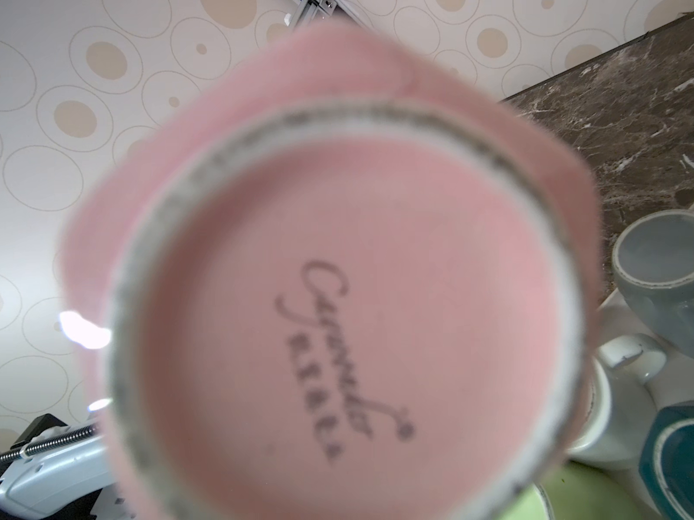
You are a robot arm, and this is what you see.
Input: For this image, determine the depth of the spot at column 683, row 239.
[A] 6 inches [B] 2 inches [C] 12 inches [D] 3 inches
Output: A
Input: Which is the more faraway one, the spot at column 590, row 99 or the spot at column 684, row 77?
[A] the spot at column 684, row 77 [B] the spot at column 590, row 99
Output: B
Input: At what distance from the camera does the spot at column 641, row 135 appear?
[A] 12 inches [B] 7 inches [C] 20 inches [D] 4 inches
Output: A
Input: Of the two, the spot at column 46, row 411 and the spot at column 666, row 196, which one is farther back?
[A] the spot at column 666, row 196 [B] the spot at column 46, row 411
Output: B
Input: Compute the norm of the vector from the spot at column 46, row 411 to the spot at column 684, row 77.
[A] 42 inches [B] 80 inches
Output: A
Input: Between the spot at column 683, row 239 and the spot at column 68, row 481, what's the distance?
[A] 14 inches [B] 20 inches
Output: B
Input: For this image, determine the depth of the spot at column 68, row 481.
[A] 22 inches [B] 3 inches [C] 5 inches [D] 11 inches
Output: D
